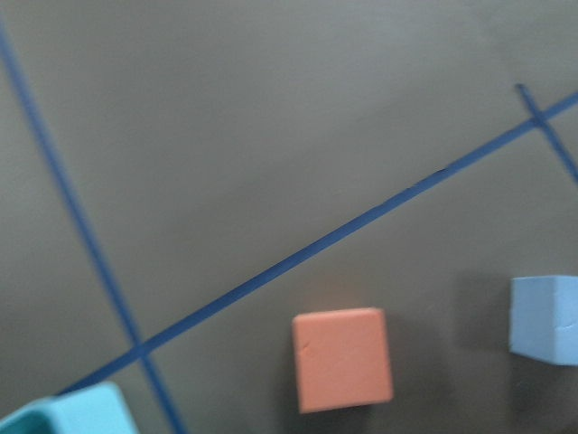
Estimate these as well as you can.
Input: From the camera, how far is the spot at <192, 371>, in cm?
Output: 34.7 cm.
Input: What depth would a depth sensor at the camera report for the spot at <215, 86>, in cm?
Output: 38.4 cm.
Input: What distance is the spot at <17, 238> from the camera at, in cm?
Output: 36.4 cm.
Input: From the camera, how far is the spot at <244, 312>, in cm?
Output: 35.4 cm.
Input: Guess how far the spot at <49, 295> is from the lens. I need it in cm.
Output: 35.6 cm.
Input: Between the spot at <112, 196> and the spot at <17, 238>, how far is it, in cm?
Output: 8.9 cm.
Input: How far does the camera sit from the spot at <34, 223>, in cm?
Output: 36.5 cm.
